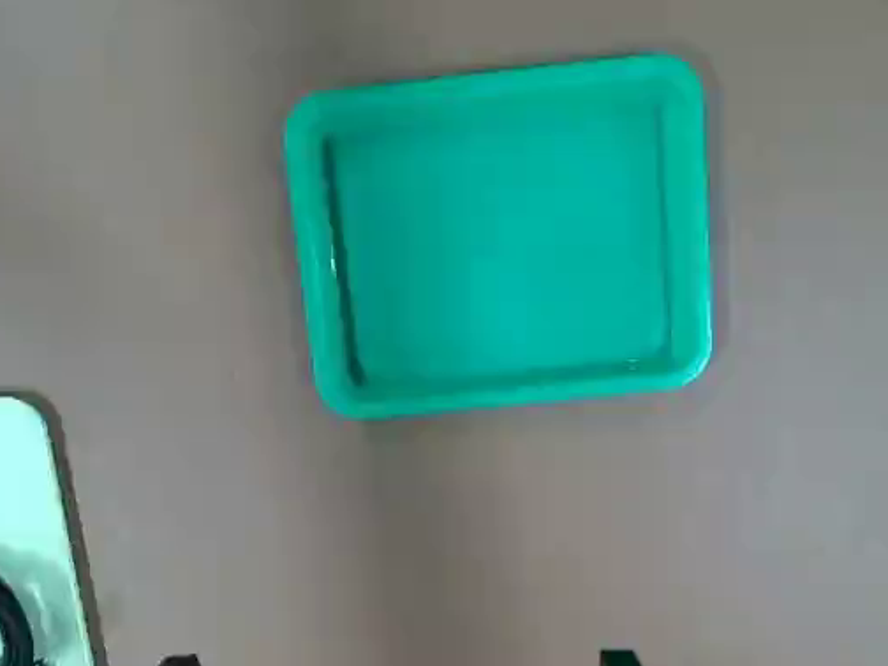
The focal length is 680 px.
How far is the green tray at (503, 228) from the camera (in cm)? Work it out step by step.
Actual span ≈ 33.3 cm
Edges: (301, 257), (707, 217)
Span in the image = √((707 - 301)² + (257 - 217)²) = 408 px
Depth = focal length × actual span / span in the image = 680 × 33.3 / 408 = 55.5 cm
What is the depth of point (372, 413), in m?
0.585
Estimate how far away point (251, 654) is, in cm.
65.3
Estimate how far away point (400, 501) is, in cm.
62.1
